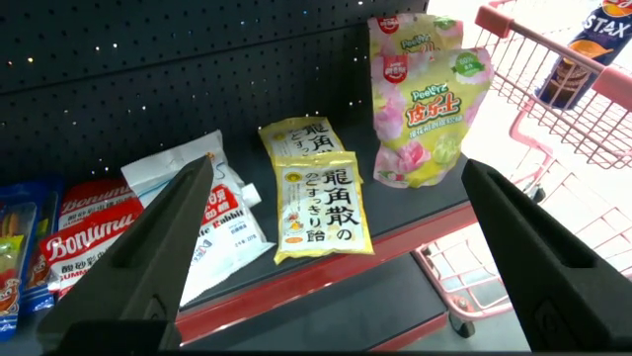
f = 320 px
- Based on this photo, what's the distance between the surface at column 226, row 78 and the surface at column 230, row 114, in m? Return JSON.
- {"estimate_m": 0.066}
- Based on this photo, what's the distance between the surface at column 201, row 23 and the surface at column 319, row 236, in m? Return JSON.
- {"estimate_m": 0.339}
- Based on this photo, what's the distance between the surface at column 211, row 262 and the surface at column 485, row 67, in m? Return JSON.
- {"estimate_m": 0.447}
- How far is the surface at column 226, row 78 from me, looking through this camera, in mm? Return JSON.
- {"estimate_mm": 517}
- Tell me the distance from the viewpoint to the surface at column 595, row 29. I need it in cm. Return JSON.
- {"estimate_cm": 44.4}
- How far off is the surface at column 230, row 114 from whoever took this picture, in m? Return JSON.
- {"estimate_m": 0.563}
